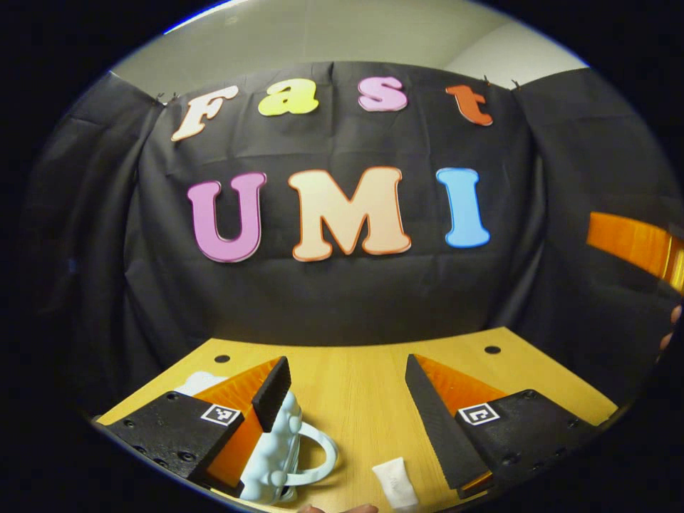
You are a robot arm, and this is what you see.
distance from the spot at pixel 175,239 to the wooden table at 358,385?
76.1 centimetres.
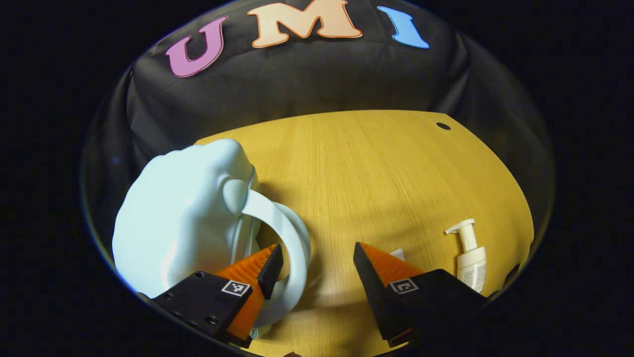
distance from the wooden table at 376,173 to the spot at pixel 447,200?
13.5 centimetres.
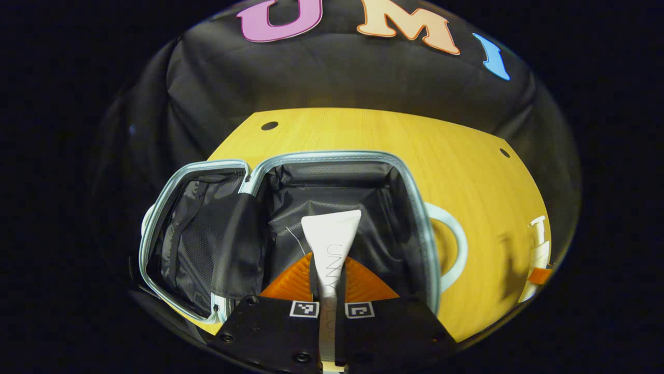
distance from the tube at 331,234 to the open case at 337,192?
13.5 centimetres.
